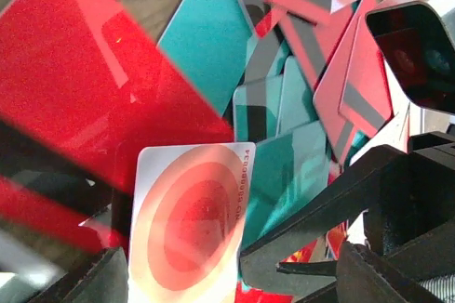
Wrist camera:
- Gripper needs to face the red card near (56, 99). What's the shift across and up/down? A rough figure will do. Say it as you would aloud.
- Left forty millimetres, then up forty-four millimetres
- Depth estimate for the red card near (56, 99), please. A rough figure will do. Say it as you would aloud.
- Eighty-one millimetres
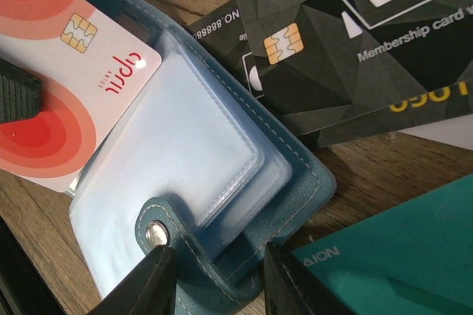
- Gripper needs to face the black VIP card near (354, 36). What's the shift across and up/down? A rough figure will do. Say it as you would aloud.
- Right thirty-four millimetres, then up sixty-four millimetres
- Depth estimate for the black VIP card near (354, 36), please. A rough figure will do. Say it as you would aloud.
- Eighty millimetres
